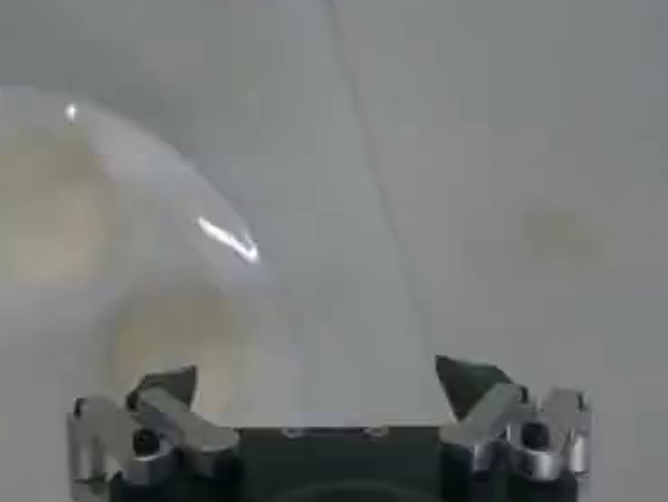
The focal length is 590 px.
Operator: Given the spot at pixel 222,97 and the spot at pixel 368,228, return the one closer to the camera.
Robot: Weighing the spot at pixel 222,97 against the spot at pixel 368,228 for camera distance, the nearer is the spot at pixel 222,97.
Operator: Relative to the camera, is the spot at pixel 197,25 farther off than the spot at pixel 36,174? Reply YES or NO.
Robot: YES.
Operator: How much distance separates the camera from the spot at pixel 412,364? Measure in centimeters. A rough figure will do.
Robot: Along the camera's viewing axis, the spot at pixel 412,364 is 53 centimeters out.
Operator: What's the distance from my viewpoint to the spot at pixel 183,77? Measure in centimeters. A rough figure will do.
Robot: The spot at pixel 183,77 sits 44 centimeters from the camera.
Operator: Tell me the distance from the camera to the spot at pixel 219,67. Measure in centimeters. A rough figure will do.
Robot: The spot at pixel 219,67 has a depth from the camera of 47 centimeters.
Operator: In the actual world, the spot at pixel 197,25 is how far from the spot at pixel 36,174? Measure in centimeters. A rough figure will do.
Robot: Measured in 3D, the distance from the spot at pixel 197,25 to the spot at pixel 36,174 is 22 centimeters.
